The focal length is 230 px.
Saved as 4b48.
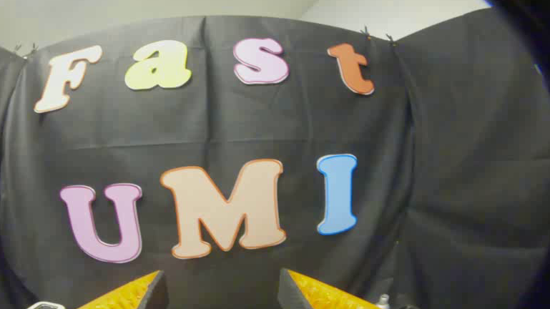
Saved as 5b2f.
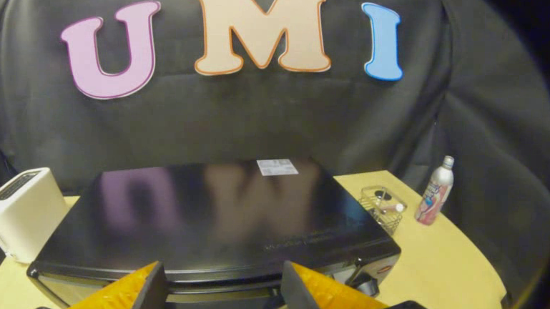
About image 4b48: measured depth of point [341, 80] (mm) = 944
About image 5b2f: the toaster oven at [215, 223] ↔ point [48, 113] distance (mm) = 698
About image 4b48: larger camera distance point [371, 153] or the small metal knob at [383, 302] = point [371, 153]
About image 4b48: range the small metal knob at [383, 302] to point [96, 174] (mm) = 1005
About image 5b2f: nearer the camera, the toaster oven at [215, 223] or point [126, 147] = toaster oven at [215, 223]
